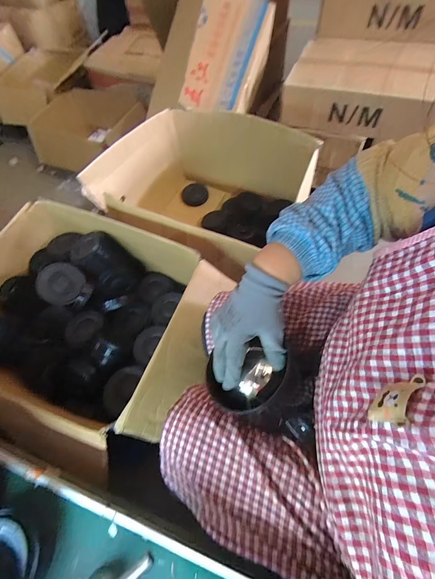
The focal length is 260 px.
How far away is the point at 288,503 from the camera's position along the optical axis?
0.321m

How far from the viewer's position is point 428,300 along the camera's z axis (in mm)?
215

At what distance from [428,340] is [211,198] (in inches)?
44.79

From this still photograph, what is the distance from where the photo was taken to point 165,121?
37.74 inches

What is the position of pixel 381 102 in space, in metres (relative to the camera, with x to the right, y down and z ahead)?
(0.730, -0.831, 1.159)

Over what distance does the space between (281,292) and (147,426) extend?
41.9 centimetres

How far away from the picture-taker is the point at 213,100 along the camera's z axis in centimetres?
116.8

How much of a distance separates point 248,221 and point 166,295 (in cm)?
50.2

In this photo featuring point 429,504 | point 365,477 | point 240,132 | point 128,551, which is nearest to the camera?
point 429,504

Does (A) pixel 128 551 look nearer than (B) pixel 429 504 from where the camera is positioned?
No

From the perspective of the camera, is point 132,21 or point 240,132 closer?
point 240,132

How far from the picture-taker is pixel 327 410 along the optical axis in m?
0.268

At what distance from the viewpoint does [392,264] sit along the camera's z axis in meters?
0.264

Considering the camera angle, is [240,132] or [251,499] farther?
[240,132]

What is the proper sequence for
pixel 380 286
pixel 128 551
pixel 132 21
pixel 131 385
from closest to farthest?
pixel 380 286 → pixel 128 551 → pixel 131 385 → pixel 132 21

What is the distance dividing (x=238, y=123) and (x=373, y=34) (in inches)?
40.48

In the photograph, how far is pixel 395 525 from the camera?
0.182 metres

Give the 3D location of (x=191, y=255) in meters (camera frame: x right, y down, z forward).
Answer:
(-0.068, -0.091, 0.711)

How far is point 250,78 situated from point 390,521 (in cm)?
206.1

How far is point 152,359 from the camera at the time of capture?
55.3 cm

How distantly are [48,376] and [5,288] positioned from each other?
335 millimetres

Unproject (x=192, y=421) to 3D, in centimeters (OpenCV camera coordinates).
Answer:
(-3.5, 18.9, 37.9)

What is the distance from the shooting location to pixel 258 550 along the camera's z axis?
0.329m
